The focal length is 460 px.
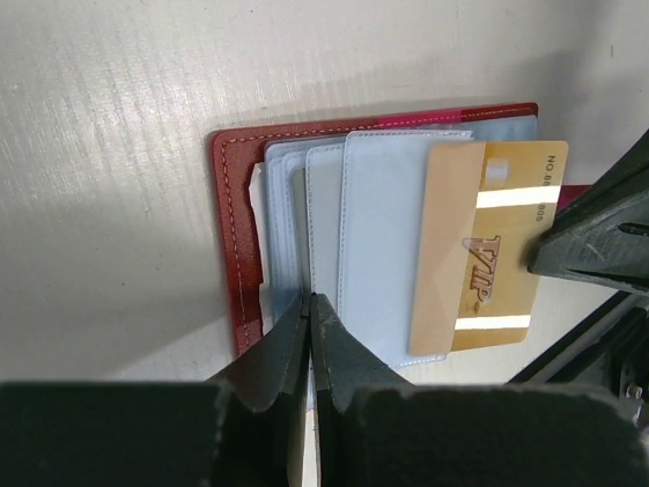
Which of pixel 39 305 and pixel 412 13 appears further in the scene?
pixel 412 13

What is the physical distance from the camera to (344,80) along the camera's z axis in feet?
0.49

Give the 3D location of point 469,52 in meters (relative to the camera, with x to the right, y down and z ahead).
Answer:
(0.058, -0.077, 0.185)

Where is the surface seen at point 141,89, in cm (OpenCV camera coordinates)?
(-4.6, -3.9, 11.4)

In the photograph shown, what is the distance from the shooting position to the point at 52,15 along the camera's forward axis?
0.10m

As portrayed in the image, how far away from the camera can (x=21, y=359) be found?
0.356 ft

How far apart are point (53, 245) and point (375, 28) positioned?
120mm

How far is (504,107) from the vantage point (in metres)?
0.20

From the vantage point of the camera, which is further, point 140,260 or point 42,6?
point 140,260

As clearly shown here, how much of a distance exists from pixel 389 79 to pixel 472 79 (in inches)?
1.87

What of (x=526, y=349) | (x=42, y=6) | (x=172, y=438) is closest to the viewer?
(x=172, y=438)

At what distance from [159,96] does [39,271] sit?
53mm

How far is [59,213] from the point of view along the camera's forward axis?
0.11 meters

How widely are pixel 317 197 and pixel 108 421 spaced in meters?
0.11

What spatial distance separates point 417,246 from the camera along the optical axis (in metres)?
0.16

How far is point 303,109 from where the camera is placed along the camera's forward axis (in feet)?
0.47

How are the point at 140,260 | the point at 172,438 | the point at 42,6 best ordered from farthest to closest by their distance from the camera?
the point at 140,260
the point at 42,6
the point at 172,438

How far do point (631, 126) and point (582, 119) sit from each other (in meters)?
0.07

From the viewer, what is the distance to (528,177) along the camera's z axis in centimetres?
16.0

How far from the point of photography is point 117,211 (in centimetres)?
11.6

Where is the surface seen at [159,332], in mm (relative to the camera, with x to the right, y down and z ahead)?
(-48, 26, 129)

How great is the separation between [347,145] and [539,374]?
0.23 m

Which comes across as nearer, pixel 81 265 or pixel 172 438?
pixel 172 438
